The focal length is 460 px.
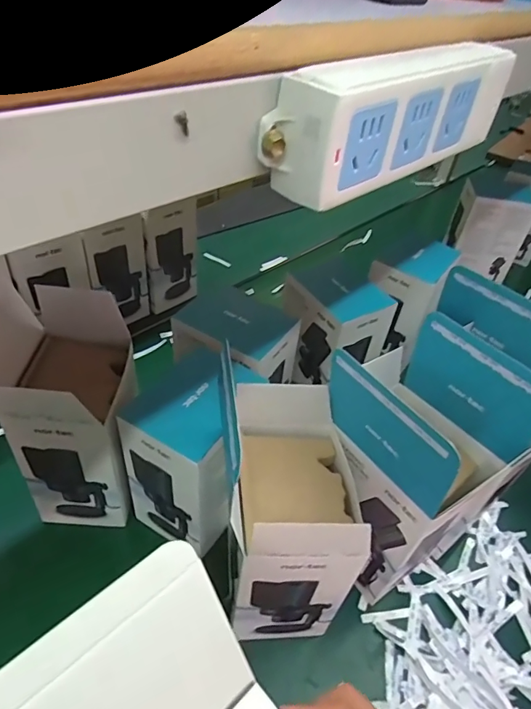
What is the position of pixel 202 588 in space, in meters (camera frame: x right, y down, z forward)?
(-0.043, 0.159, 0.316)

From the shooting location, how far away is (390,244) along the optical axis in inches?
48.85

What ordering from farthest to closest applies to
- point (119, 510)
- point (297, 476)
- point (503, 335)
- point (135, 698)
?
point (119, 510), point (503, 335), point (297, 476), point (135, 698)

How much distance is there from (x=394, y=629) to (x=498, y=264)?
0.907 meters

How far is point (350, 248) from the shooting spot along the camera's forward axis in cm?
125.9

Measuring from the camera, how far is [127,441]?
53.8 cm

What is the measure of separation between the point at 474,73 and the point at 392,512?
0.402m

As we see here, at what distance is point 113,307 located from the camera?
575 mm

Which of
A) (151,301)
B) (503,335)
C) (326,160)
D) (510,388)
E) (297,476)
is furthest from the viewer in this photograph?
(151,301)

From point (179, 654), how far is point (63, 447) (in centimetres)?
29.9

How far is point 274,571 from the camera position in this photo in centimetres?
43.0

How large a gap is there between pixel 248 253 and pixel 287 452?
0.745 meters

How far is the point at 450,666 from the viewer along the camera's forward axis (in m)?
0.560

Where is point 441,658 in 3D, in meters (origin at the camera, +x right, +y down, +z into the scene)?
(0.214, 0.370, 0.564)

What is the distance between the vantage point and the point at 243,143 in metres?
0.194

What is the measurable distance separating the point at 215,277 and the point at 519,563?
0.862 m

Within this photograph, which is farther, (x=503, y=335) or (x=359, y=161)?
(x=503, y=335)

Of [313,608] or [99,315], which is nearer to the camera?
[313,608]

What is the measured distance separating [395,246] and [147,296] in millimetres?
669

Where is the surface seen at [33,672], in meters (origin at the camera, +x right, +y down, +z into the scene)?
(-0.127, 0.174, 0.254)

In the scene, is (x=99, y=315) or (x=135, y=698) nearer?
(x=135, y=698)

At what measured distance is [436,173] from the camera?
1.615 metres

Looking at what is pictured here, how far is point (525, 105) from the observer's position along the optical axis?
2.239 meters
